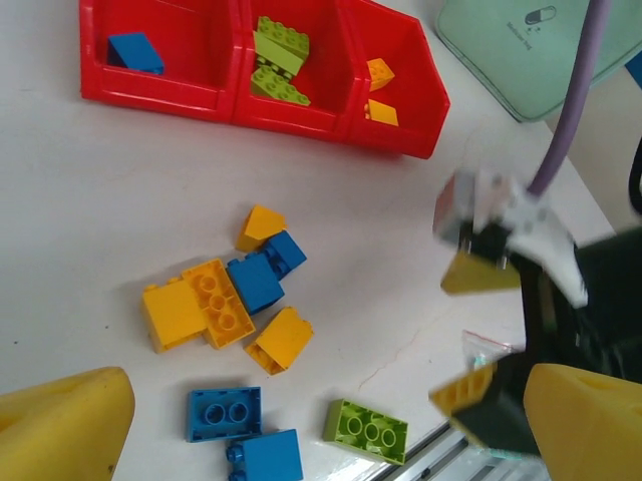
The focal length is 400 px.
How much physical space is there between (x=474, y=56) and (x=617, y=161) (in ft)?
1.051

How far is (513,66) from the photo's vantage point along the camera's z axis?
62.5 centimetres

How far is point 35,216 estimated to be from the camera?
28.0 cm

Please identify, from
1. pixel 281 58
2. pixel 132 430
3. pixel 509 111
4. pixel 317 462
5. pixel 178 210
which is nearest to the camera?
pixel 132 430

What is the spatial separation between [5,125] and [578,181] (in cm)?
78.9

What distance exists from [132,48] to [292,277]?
240mm

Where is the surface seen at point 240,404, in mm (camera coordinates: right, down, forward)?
(-57, 115, 275)

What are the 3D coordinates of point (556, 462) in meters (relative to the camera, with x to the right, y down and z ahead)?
(0.050, 0.048, 0.083)

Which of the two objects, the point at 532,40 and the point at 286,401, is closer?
the point at 286,401

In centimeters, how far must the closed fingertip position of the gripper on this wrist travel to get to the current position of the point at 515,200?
14.6

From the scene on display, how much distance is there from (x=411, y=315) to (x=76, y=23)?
421mm

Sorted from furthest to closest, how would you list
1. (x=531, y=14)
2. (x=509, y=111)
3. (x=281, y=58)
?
(x=509, y=111), (x=531, y=14), (x=281, y=58)

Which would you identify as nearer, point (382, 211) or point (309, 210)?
point (309, 210)

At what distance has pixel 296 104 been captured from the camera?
38.1cm

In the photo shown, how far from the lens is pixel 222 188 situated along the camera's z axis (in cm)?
35.8

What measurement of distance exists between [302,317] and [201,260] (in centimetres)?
9.8

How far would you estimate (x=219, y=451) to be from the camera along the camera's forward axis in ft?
0.894

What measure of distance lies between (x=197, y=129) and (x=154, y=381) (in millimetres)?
226

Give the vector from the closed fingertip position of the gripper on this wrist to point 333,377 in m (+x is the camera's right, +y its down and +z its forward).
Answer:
(0.009, 0.081, 0.240)

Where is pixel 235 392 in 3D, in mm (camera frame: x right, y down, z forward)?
(-61, 108, 278)

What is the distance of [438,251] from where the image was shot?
0.453m

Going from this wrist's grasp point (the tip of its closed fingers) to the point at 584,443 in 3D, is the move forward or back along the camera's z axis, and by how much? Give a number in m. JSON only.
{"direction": "back", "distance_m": 0.019}

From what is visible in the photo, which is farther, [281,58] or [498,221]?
[281,58]

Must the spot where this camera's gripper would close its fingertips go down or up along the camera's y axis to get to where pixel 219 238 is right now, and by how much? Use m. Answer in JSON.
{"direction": "up", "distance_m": 0.036}

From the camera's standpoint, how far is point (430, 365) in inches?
15.08

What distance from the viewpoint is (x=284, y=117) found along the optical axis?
0.380 metres

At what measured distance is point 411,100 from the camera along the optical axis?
48.8 cm
